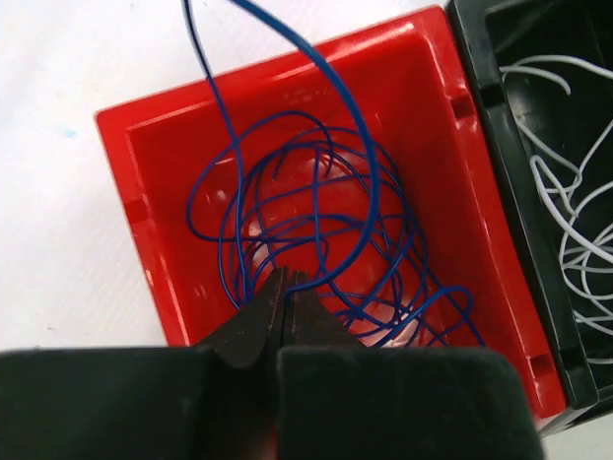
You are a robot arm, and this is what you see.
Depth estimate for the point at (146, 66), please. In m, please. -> approximately 0.200 m
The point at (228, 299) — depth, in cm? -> approximately 18.9 cm
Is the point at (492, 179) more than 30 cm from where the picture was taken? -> no
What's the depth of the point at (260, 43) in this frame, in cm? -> approximately 19.9 cm
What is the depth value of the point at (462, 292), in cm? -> approximately 15.7 cm
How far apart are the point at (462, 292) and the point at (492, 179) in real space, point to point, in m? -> approximately 0.052 m
